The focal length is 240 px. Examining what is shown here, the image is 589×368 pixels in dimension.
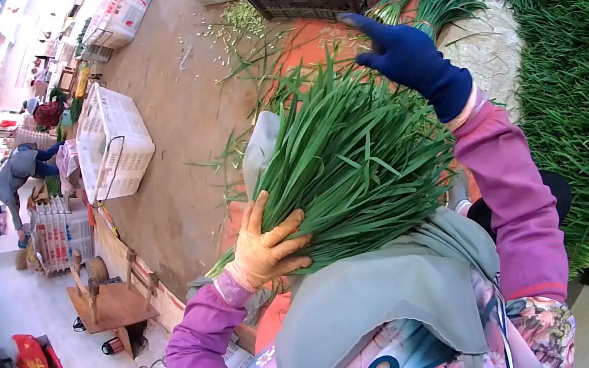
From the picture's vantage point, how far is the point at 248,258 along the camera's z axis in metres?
0.346

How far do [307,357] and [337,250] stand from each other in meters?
0.196

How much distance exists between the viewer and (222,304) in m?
0.326

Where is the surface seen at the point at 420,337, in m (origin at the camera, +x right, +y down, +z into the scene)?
(0.118, 0.153, 0.175)

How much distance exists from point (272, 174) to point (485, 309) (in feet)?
1.102

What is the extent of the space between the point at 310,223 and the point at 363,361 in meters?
0.198

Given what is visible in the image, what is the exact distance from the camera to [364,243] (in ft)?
1.177

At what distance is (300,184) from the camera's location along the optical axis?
31.6cm

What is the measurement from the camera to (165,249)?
1260 mm

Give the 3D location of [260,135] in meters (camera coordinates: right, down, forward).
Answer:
(-0.067, -0.092, 0.451)

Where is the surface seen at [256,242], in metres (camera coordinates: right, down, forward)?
(-0.057, 0.086, 0.341)

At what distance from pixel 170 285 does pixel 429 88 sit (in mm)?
1583

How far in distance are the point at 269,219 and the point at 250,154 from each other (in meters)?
0.136

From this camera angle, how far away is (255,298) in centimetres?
96.7

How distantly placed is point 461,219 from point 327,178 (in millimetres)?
285

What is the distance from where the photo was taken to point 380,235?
0.355m

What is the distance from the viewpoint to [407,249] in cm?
32.2

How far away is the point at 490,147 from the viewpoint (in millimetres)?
180
